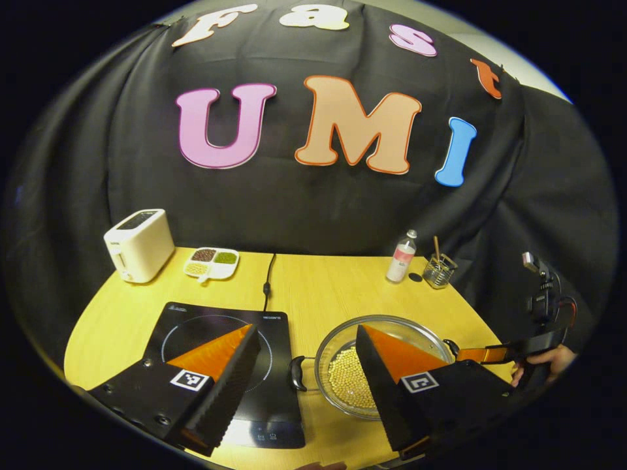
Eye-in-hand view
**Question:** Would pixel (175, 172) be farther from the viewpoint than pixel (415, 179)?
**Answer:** No.

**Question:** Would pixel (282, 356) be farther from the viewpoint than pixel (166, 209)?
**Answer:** No.

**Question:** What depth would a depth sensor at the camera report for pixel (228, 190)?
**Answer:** Approximately 53.9cm.

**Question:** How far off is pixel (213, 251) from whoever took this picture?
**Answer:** Approximately 58.3cm.

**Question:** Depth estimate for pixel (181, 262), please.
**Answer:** Approximately 53.5cm.

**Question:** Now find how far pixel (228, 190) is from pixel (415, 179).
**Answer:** Approximately 56.1cm.

